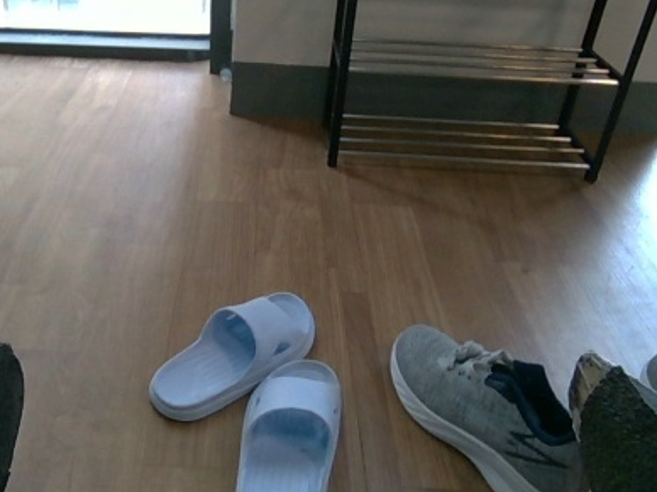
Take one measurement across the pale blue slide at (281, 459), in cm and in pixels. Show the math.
Real span ≈ 8.8 cm
Opposite edges: (241, 454), (330, 467)
Apparent span = sqrt((330 - 241)^2 + (467 - 454)^2) = 90 px
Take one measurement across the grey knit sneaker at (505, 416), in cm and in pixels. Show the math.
Real span ≈ 11.3 cm
Opposite edges: (467, 457), (544, 376)
Apparent span = sqrt((544 - 467)^2 + (457 - 376)^2) = 112 px
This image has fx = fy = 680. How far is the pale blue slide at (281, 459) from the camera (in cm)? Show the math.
Distance = focal length * real span / apparent span = 680 * 8.8 / 90 = 66.5 cm
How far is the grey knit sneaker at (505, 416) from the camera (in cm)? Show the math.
Distance = focal length * real span / apparent span = 680 * 11.3 / 112 = 68.6 cm
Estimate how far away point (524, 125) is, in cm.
139.0
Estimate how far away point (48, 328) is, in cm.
84.3
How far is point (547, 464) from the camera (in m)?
0.63
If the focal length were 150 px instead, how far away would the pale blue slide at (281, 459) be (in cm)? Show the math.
Distance = focal length * real span / apparent span = 150 * 8.8 / 90 = 14.7 cm
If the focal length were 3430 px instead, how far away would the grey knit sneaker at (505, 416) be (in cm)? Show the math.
Distance = focal length * real span / apparent span = 3430 * 11.3 / 112 = 346.1 cm
